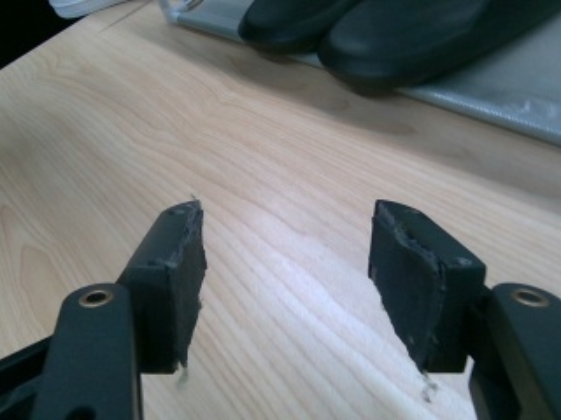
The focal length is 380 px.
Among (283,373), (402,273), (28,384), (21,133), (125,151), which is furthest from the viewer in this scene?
(21,133)

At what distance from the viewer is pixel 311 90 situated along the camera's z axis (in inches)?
11.15

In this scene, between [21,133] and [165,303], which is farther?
[21,133]

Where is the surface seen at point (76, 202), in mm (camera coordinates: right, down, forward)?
(-148, -6, 267)

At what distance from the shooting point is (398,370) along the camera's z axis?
160mm

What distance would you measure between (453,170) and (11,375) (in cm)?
21.2

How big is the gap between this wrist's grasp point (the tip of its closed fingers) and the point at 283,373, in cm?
8.6

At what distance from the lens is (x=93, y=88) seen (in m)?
0.363

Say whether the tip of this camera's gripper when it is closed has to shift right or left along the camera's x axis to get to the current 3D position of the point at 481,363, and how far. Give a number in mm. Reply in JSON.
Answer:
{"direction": "right", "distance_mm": 35}

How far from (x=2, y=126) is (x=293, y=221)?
1.088 ft

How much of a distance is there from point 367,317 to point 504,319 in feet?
0.374

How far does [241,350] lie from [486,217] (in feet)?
0.443

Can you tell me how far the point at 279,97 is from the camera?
0.287 metres

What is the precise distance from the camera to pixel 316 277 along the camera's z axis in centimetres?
19.2

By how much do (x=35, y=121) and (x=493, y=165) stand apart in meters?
0.382

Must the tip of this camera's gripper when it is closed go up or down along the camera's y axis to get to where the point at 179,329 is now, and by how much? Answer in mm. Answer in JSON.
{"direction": "down", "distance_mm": 18}

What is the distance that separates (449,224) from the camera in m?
0.194

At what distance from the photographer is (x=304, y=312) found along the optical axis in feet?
0.599

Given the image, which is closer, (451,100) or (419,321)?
(419,321)

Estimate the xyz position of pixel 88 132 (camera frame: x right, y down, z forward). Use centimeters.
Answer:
(-16.6, -6.8, 31.9)

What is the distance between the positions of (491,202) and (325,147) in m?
0.098

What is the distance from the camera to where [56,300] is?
0.716 ft

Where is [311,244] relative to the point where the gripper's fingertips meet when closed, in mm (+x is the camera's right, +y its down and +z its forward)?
(14, 12, 92)

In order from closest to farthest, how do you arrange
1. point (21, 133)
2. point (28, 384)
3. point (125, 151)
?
point (28, 384)
point (125, 151)
point (21, 133)

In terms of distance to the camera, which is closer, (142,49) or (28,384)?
(28,384)

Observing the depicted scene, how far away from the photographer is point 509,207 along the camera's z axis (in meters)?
0.193

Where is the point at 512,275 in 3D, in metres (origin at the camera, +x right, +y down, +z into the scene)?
(0.102, 0.029, 0.173)
